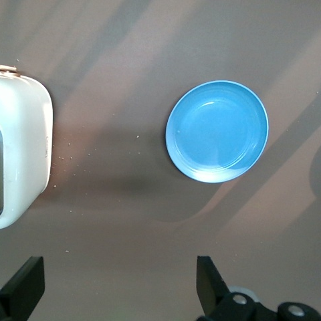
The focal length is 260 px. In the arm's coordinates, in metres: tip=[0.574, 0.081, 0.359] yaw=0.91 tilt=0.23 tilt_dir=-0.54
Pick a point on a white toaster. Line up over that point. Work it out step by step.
White toaster: at (22, 128)
Going straight down, the gripper lands at: (126, 136)
Offset right in the picture ≈ -0.139 m
Offset up in the picture ≈ 0.050 m
Picture right, in the arm's axes = (cos(yaw), sin(yaw)) = (cos(0.91), sin(0.91)) = (0.614, 0.790)
Picture up, in the arm's axes = (-sin(yaw), cos(yaw)) = (-0.790, 0.614)
Move = offset right × picture right + offset up × picture up = -0.139 × (0.614, 0.790) + 0.050 × (-0.790, 0.614) = (-0.125, -0.079) m
Target = tip + move = (0.574, 0.081) + (-0.125, -0.079) = (0.449, 0.002) m
Distance to move = √((-0.125)² + (-0.079)²) = 0.148 m
Lined up before moving (within 0.02 m)? 0.148 ≥ 0.02, so no
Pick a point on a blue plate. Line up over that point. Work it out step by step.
Blue plate: at (217, 132)
Going straight down, the gripper lands at: (126, 136)
Offset right in the picture ≈ 0.181 m
Offset up in the picture ≈ 0.005 m
Picture right, in the arm's axes = (cos(yaw), sin(yaw)) = (cos(0.91), sin(0.91)) = (0.614, 0.790)
Picture up, in the arm's axes = (-sin(yaw), cos(yaw)) = (-0.790, 0.614)
Move = offset right × picture right + offset up × picture up = 0.181 × (0.614, 0.790) + 0.005 × (-0.790, 0.614) = (0.107, 0.146) m
Target = tip + move = (0.574, 0.081) + (0.107, 0.146) = (0.681, 0.227) m
Distance to move = √(0.107² + 0.146²) = 0.181 m
Lined up before moving (within 0.02 m)? 0.181 ≥ 0.02, so no
